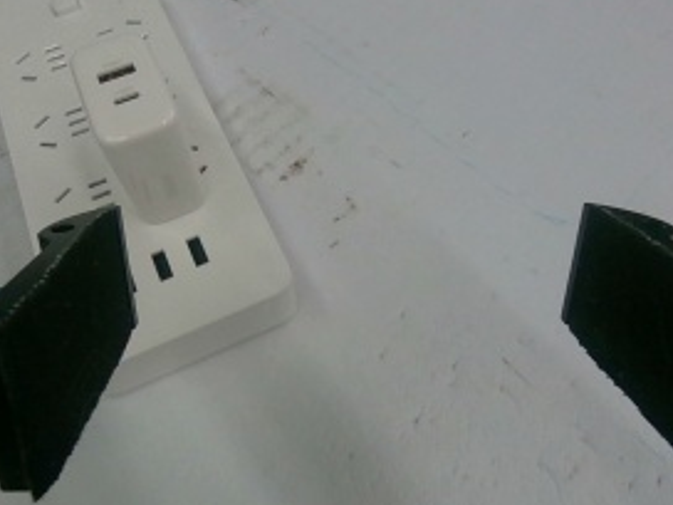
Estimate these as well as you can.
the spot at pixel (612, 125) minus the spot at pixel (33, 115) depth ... 1.7 in.
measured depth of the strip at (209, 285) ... 7.6 in.
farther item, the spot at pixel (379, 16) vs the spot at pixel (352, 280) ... The spot at pixel (379, 16).
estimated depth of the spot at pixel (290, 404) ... 8.1 in.
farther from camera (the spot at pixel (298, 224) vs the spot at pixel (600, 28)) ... The spot at pixel (600, 28).
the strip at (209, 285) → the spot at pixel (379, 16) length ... 7.7 in.
